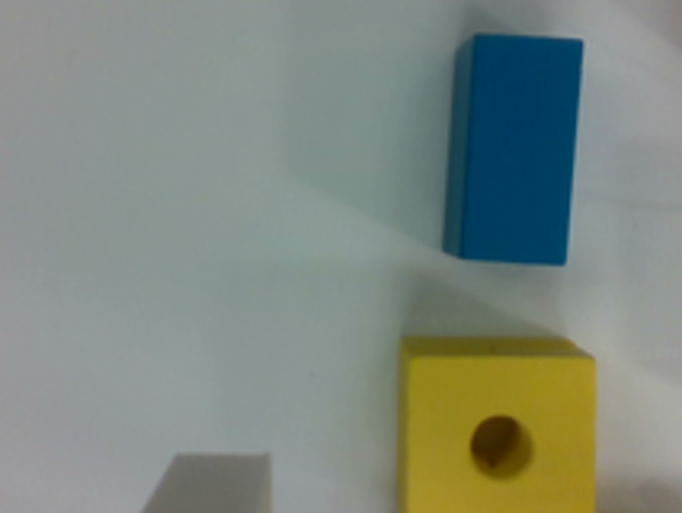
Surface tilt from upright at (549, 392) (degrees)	88
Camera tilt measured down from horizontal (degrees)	84
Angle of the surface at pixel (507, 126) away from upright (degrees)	88
